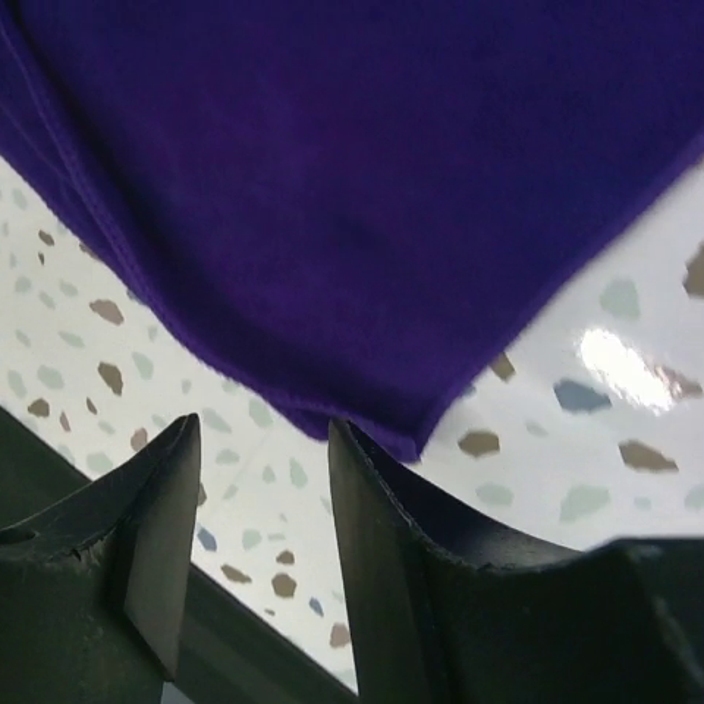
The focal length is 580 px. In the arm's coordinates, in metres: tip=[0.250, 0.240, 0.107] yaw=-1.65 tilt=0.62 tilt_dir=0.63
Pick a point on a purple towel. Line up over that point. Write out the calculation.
Purple towel: pixel (349, 191)
Spot straight below the gripper: (365, 318)
Error right in the image ≈ -0.010 m
Error up in the image ≈ 0.048 m
Image right, in the arm's axes = (cos(yaw), sin(yaw)) = (cos(-1.65), sin(-1.65)) = (-0.079, -0.997)
Image up, in the arm's axes = (-sin(yaw), cos(yaw)) = (0.997, -0.079)
Move = error right × image right + error up × image up = -0.010 × (-0.079, -0.997) + 0.048 × (0.997, -0.079) = (0.049, 0.006) m
Goal = tip + move = (0.250, 0.240) + (0.049, 0.006) = (0.299, 0.246) m
Distance to move = √(0.049² + 0.006²) = 0.049 m
Lined up already (within 0.02 m)? 0.049 ≥ 0.02, so no
